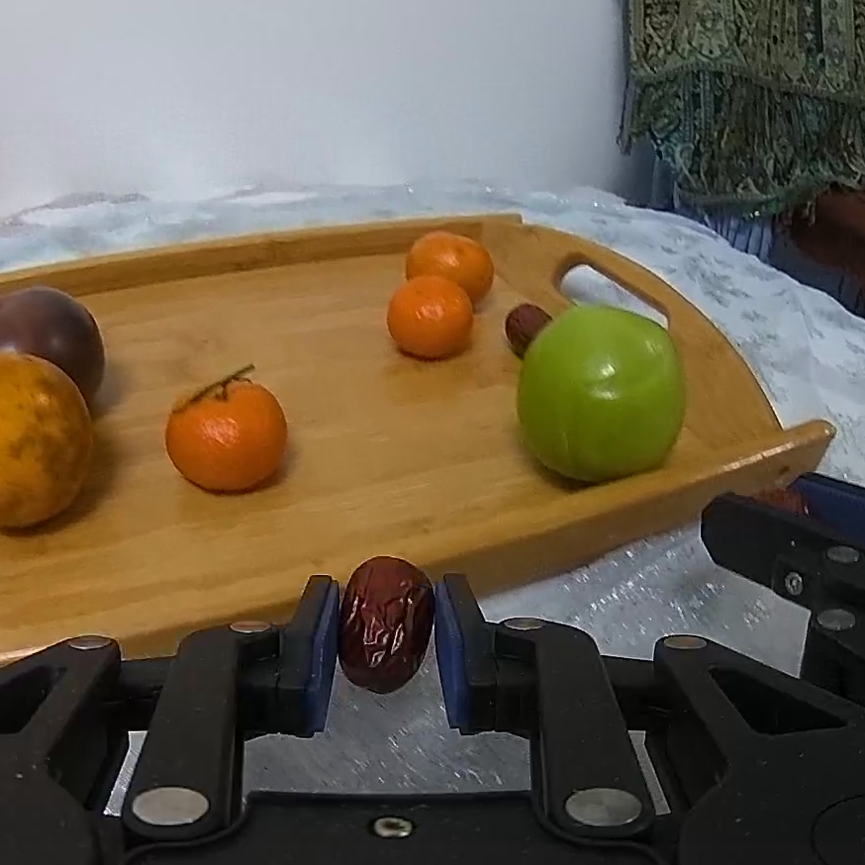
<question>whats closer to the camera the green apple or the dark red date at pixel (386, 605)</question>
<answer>The dark red date.</answer>
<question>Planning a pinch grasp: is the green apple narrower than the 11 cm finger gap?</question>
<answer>yep</answer>
